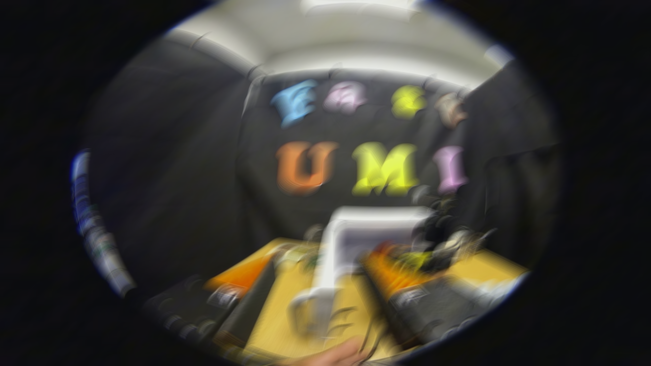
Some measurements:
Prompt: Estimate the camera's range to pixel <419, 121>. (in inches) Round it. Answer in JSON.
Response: {"estimate_in": 35}

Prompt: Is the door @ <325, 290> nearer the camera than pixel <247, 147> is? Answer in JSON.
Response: {"estimate": true}

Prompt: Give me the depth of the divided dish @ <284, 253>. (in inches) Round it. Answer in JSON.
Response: {"estimate_in": 26}

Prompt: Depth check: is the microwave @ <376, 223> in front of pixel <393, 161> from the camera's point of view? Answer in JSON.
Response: {"estimate": true}

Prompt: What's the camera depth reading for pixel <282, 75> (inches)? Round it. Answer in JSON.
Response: {"estimate_in": 39}

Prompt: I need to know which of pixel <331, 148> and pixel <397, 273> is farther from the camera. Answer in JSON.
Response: {"estimate": "pixel <331, 148>"}

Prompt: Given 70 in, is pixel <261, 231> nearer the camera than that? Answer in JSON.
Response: {"estimate": true}

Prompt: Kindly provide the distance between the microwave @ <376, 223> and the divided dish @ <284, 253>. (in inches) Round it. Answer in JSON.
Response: {"estimate_in": 17}

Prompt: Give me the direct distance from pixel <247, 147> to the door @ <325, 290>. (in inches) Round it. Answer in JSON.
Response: {"estimate_in": 39}

